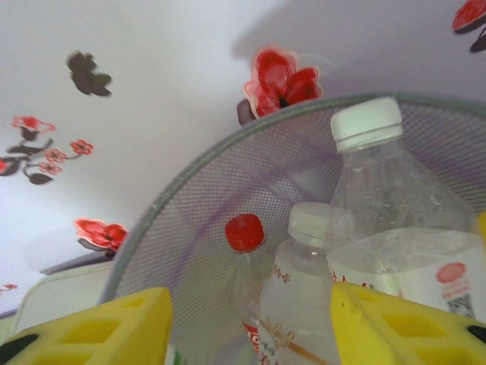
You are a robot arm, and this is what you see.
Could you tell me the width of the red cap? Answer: About 2.9 cm.
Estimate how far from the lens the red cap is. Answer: It's 23.2 cm away.
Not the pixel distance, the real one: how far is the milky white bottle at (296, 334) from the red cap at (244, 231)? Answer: Roughly 8.5 cm.
